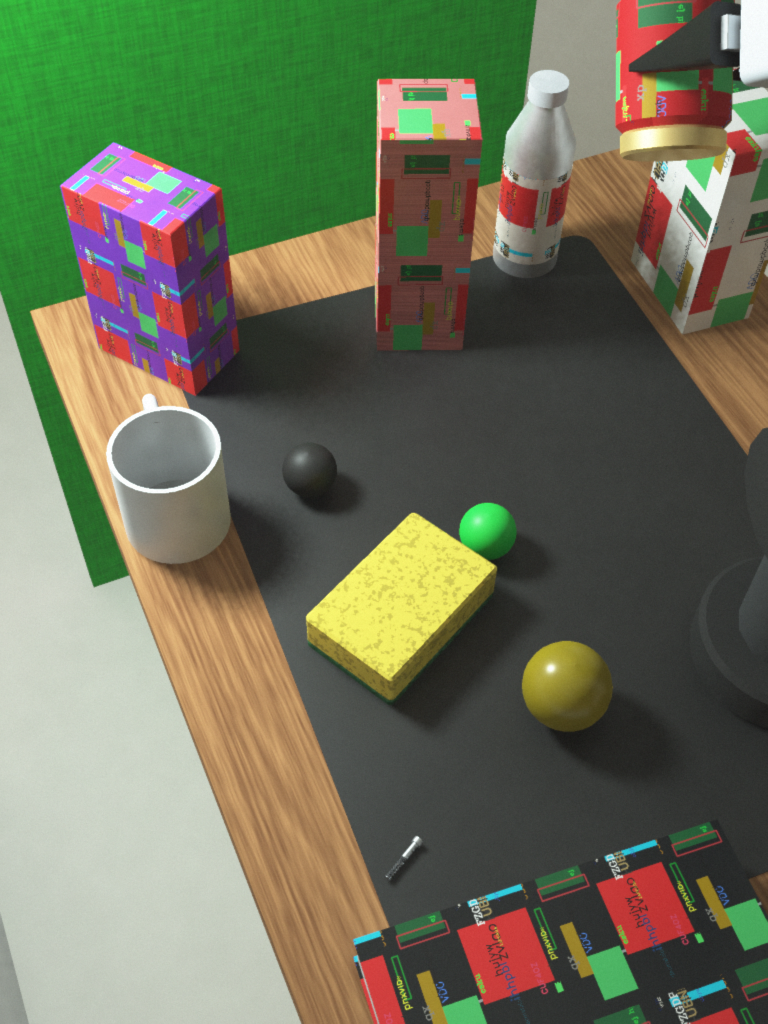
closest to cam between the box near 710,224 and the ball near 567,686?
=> ball
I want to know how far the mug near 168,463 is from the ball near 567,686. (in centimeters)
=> 33.3
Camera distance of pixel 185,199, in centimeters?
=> 84.7
